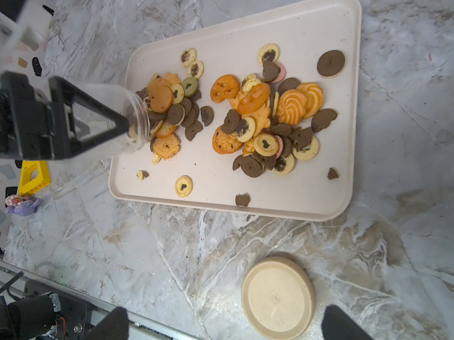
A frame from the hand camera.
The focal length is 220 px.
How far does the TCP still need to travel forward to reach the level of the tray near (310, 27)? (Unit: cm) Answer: 28.9 centimeters
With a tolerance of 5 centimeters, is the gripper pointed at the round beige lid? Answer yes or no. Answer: No
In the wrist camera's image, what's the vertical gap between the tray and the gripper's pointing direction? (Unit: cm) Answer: Up 14.2 centimeters
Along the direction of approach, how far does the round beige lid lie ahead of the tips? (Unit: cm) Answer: 11.5 centimeters
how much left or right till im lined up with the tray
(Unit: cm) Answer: Right 10.8 centimeters
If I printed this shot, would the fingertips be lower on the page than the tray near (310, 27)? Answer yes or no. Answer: Yes
